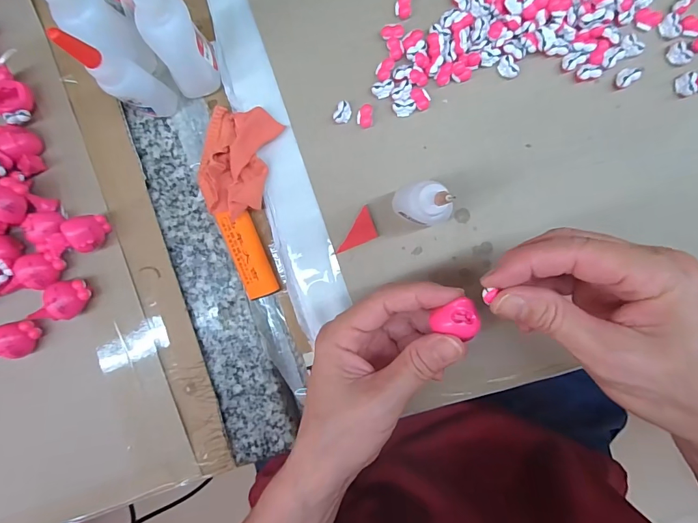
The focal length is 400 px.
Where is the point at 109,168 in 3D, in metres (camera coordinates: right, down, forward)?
(-0.168, -0.065, 0.279)

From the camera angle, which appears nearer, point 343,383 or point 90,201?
point 343,383

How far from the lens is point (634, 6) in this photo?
250 millimetres

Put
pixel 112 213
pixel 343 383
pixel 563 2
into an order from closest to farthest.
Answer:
1. pixel 343 383
2. pixel 563 2
3. pixel 112 213

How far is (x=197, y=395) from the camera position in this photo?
0.282m

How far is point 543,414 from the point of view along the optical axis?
1.265 ft

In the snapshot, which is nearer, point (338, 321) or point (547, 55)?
point (338, 321)

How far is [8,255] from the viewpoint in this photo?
0.263 metres

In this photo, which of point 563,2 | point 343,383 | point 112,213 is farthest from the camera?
point 112,213

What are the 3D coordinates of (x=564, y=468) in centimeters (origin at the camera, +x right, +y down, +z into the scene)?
(15.8, 15.2, 29.7)

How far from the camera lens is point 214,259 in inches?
11.20

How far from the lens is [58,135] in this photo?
278 millimetres

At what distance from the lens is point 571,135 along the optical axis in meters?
0.265

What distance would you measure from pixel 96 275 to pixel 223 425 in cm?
13.9

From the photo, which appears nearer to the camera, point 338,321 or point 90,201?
point 338,321

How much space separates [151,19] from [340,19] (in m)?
0.120

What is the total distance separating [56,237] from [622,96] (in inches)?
14.69

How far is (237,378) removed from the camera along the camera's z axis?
287 millimetres

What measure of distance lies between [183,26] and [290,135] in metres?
0.085

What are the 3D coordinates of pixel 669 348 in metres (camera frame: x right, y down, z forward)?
(0.129, 0.035, 0.164)

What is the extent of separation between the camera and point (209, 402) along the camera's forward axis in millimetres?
284

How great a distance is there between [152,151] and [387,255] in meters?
0.183

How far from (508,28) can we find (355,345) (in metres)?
0.217
